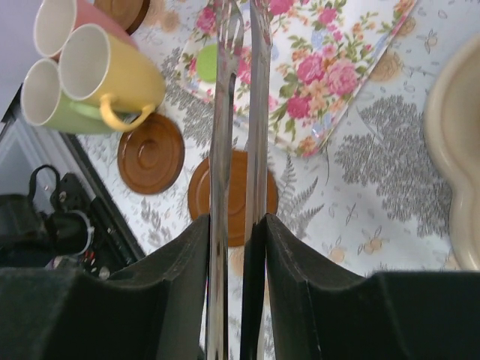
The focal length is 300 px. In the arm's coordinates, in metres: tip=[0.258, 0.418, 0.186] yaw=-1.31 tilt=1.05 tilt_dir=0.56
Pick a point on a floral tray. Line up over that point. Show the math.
Floral tray: at (328, 41)
Going straight down, the gripper lands at: (237, 221)
Gap right in the picture ≈ 0.021 m
Gap up in the picture ≈ 0.177 m
Picture right, in the arm's axes = (cos(yaw), sin(yaw)) = (cos(-1.31), sin(-1.31)) = (0.258, -0.966)
Picture up, in the arm's axes = (-sin(yaw), cos(yaw)) = (0.966, 0.258)
Move = gap right · picture right + gap up · picture up = 0.021 · (0.258, -0.966) + 0.177 · (0.966, 0.258) = (0.176, 0.025) m
New position = tip + move = (0.258, 0.418) + (0.176, 0.025) = (0.434, 0.443) m
Distance to move = √(0.176² + 0.025²) = 0.178 m
Lined up before the move (within 0.02 m)? 0.178 ≥ 0.02, so no
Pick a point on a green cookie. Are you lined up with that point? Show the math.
Green cookie: at (207, 55)
Going straight down, the gripper lands at: (237, 221)
Gap right in the picture ≈ -0.118 m
Gap up in the picture ≈ 0.193 m
Picture right, in the arm's axes = (cos(yaw), sin(yaw)) = (cos(-1.31), sin(-1.31)) = (0.258, -0.966)
Picture up, in the arm's axes = (-sin(yaw), cos(yaw)) = (0.966, 0.258)
Move = gap right · picture right + gap up · picture up = -0.118 · (0.258, -0.966) + 0.193 · (0.966, 0.258) = (0.156, 0.164) m
New position = tip + move = (0.258, 0.418) + (0.156, 0.164) = (0.414, 0.582) m
Distance to move = √(0.156² + 0.164²) = 0.226 m
Lined up (within 0.02 m)? 0.226 ≥ 0.02, so no
